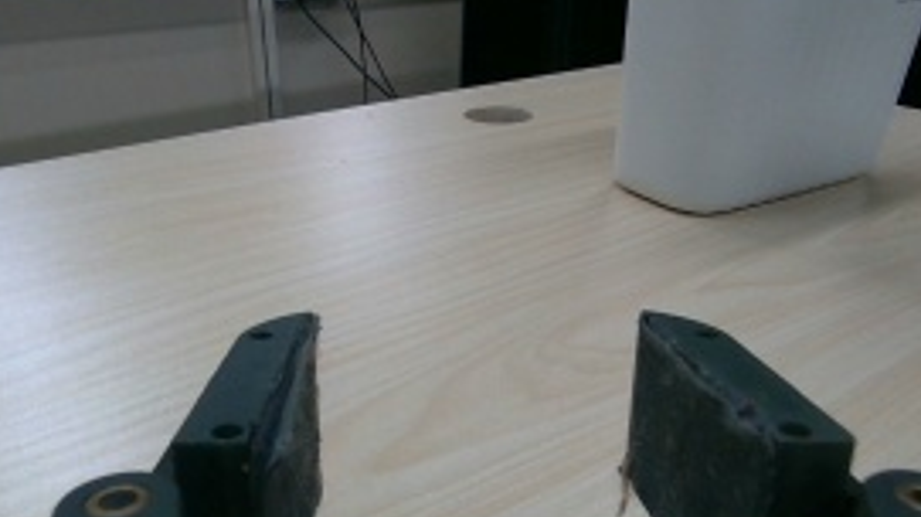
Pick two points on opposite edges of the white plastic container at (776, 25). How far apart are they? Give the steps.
Actual span ~ 14.2 cm
Edge pixels: (623, 76), (902, 76)
Apparent span = 902 - 623 = 279 px
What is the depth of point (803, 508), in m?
0.066
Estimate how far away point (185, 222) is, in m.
0.348
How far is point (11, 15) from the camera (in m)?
1.312
